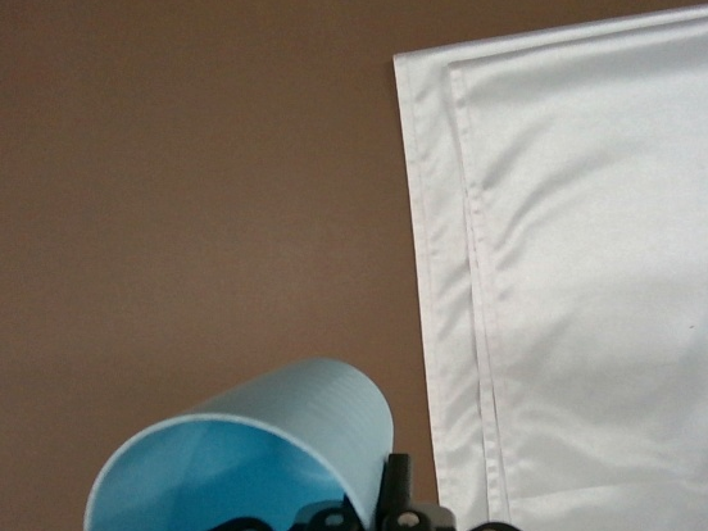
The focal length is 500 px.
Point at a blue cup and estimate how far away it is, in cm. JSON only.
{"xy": [255, 482], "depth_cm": 19.1}
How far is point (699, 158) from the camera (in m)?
0.386
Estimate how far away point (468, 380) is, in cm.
41.2
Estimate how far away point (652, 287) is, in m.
0.395
